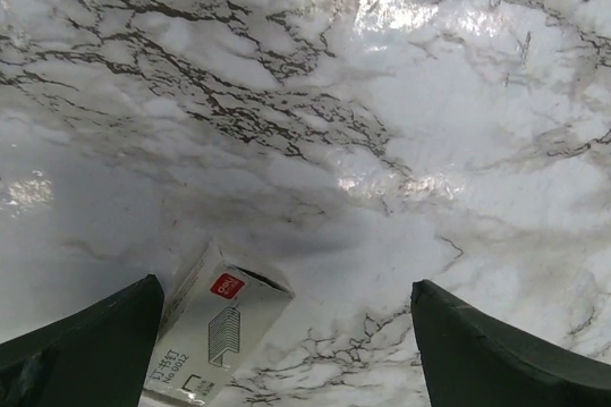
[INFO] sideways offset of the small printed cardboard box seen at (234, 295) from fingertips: left 16mm
